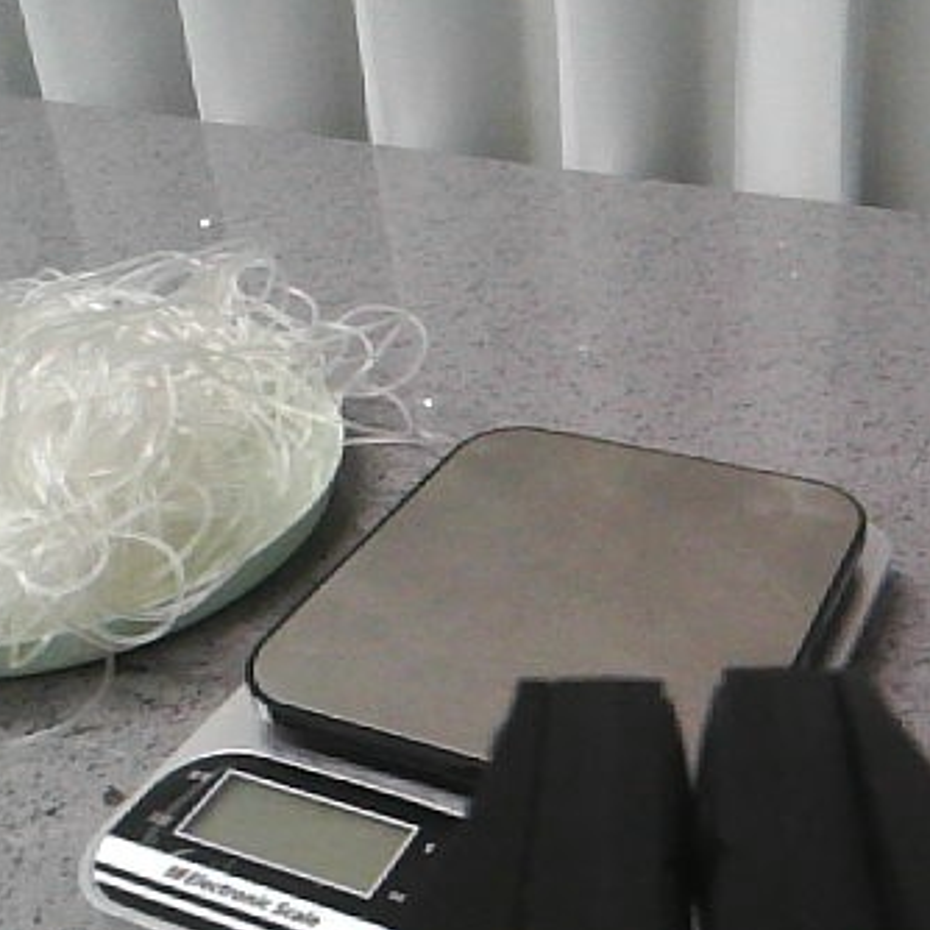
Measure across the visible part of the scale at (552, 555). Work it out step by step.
Physical size ≈ 21.4 cm
Edges: (114, 918), (769, 474)
Apparent size = √((769 − 114)² + (918 − 474)²) = 791 px
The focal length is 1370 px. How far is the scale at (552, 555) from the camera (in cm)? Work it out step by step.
Depth = focal length × physical size / apparent size = 1370 × 21.4 / 791 = 37.1 cm
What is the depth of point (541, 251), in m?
0.668
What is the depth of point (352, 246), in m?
0.655
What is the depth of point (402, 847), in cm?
32.0
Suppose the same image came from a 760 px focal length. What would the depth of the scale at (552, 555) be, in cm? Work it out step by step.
Depth = focal length × physical size / apparent size = 760 × 21.4 / 791 = 20.6 cm
